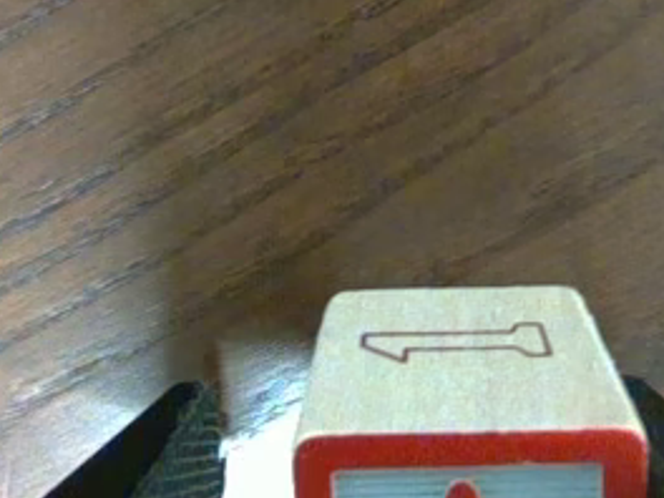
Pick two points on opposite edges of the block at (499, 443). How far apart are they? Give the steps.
Real span ≈ 2.9 cm
Opposite edges: (295, 443), (645, 443)
Span in pixels = 645 - 295 = 350 px
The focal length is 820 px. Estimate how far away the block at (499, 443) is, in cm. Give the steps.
Distance = focal length * real span / span in pixels = 820 * 2.9 / 350 = 6.8 cm
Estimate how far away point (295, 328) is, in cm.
9.7
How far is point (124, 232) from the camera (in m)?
0.095
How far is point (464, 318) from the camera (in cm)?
8.6
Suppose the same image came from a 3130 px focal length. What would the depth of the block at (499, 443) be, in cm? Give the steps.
Distance = focal length * real span / span in pixels = 3130 * 2.9 / 350 = 25.9 cm
